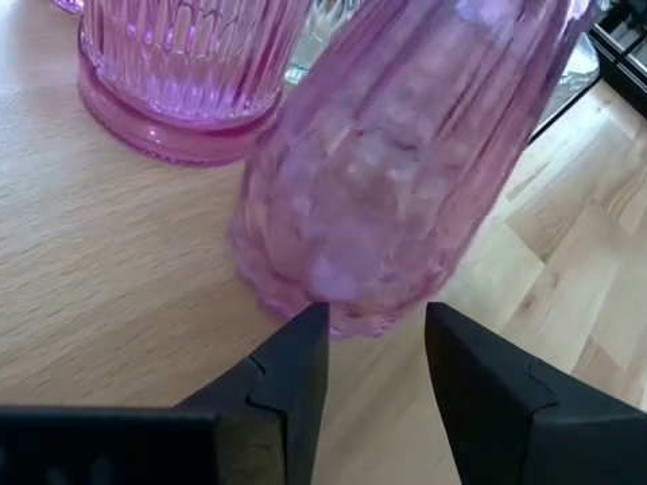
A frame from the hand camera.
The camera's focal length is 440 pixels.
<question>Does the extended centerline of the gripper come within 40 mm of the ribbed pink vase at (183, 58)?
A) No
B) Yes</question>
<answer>A</answer>
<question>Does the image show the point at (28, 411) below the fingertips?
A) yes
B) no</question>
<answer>A</answer>
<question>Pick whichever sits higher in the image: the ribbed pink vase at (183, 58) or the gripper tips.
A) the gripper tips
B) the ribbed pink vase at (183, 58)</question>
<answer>B</answer>
